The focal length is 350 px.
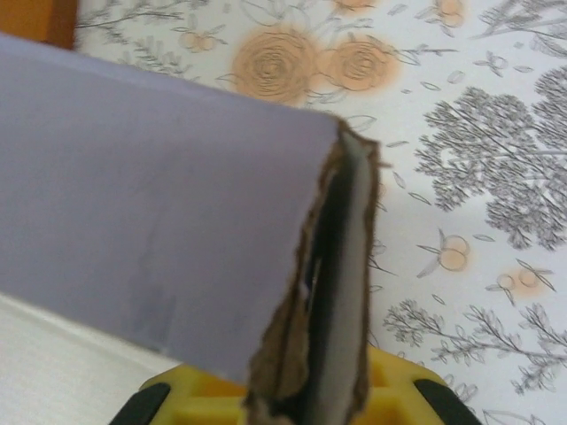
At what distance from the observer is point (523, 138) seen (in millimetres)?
151

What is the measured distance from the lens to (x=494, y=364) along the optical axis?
0.449 feet

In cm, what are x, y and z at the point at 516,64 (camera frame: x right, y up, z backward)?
(10.5, 6.8, -15.7)

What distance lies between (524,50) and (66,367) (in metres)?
0.256

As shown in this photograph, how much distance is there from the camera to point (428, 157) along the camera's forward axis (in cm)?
15.4

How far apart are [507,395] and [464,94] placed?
0.421 feet

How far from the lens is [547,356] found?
5.32 inches

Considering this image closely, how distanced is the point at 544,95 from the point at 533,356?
112 millimetres

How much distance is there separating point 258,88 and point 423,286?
0.391 feet

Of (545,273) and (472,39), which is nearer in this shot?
(545,273)

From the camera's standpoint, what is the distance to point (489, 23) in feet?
0.530

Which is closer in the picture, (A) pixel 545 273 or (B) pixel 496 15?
(A) pixel 545 273

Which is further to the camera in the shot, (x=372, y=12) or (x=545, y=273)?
(x=372, y=12)

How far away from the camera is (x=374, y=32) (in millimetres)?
167

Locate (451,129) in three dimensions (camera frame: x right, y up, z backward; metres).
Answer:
(0.074, 0.037, -0.155)

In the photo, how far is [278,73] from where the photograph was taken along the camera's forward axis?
170 millimetres

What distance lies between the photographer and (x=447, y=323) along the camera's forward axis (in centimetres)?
14.2
